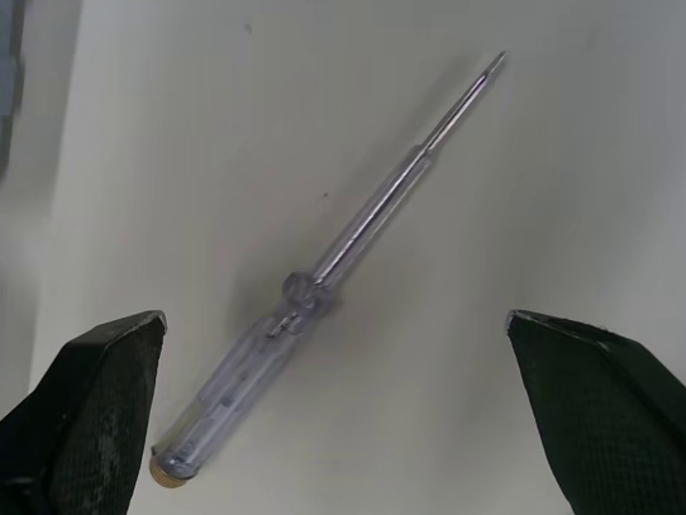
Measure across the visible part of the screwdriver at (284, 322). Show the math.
Physical size ≈ 13.7 cm
Edge pixels: (159, 482), (490, 62)
Size in pixels = √((490 - 159)² + (482 - 62)²) = 535 px
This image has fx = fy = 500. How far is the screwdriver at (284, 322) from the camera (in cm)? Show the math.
Distance from the camera = focal length × physical size / size in pixels = 500 × 13.7 / 535 = 12.8 cm
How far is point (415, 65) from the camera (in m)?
0.11
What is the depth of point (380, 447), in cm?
12.7
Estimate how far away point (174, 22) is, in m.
0.11
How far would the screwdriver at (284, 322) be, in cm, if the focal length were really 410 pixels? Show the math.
Distance from the camera = focal length × physical size / size in pixels = 410 × 13.7 / 535 = 10.5 cm
